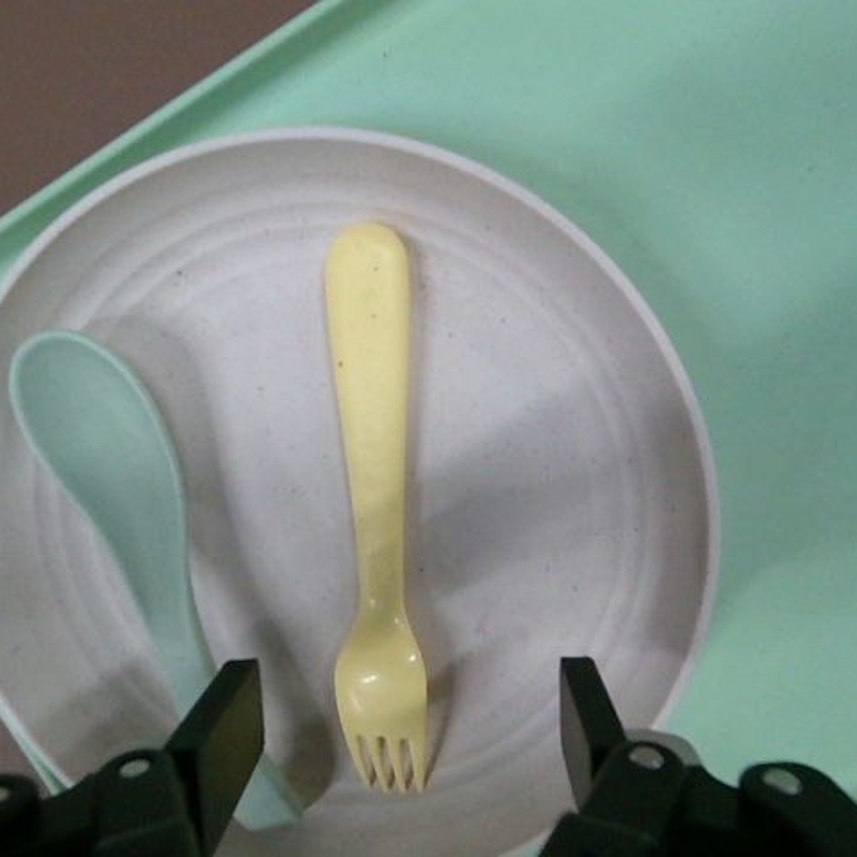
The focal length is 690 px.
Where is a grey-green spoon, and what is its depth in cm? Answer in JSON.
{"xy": [104, 465], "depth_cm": 18.3}
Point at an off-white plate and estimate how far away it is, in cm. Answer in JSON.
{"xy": [559, 447], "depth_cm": 18.6}
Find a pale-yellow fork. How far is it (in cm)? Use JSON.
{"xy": [370, 447], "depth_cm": 18.4}
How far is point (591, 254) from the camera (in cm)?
15.5
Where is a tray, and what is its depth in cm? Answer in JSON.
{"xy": [825, 268], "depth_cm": 17.9}
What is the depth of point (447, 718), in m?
0.20
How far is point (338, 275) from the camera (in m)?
0.17
